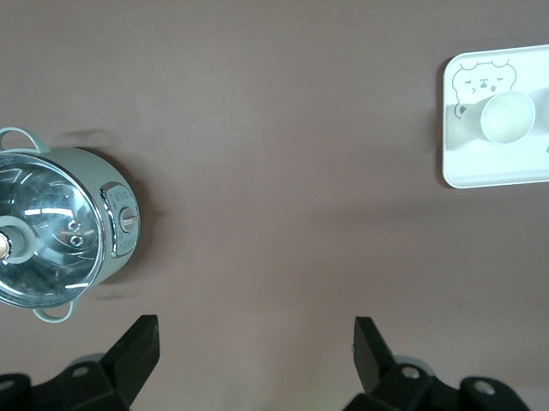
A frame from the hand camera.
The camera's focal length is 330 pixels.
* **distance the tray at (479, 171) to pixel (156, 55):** 0.593 m
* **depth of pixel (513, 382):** 0.670 m
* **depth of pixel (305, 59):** 0.553 m
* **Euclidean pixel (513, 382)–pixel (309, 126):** 0.660 m
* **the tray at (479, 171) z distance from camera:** 0.579 m
